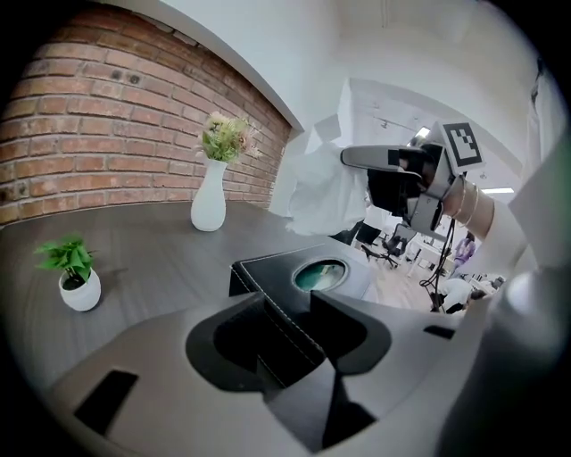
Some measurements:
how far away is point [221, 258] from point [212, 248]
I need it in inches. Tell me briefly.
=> The Euclidean distance from point [212, 248] to point [221, 258] measures 1.7 inches.
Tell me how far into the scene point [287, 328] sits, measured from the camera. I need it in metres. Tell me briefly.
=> The range from the camera to point [287, 328] is 0.101 metres.
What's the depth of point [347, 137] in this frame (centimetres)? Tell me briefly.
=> The z-distance from the camera to point [347, 137] is 258.2 centimetres.
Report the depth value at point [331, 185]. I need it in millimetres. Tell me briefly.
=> From where the picture was taken, point [331, 185] is about 184 millimetres away.
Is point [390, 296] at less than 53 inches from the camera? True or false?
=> False
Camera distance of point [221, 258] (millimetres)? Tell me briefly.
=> The depth of point [221, 258] is 282 millimetres.
